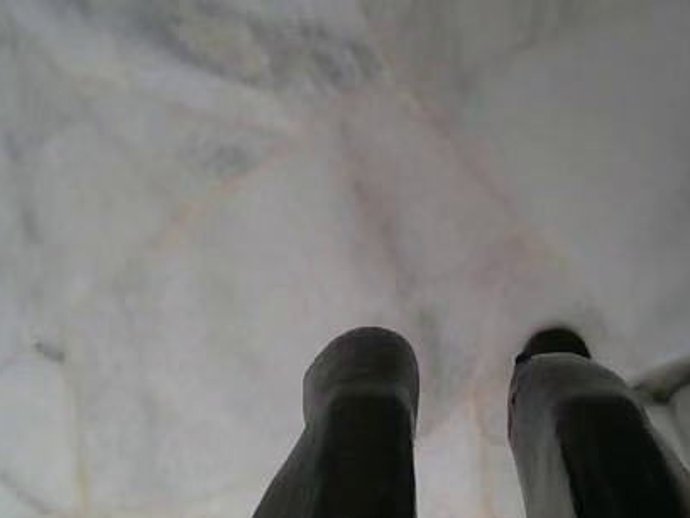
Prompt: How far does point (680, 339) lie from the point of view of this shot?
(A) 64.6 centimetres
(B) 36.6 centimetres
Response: A

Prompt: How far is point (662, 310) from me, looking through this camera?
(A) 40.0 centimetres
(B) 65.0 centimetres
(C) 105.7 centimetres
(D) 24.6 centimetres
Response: B

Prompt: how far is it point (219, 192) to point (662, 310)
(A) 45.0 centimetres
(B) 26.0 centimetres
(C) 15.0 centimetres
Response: A

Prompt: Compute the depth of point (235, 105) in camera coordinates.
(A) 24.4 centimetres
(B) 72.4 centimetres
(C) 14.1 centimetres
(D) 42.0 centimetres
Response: B

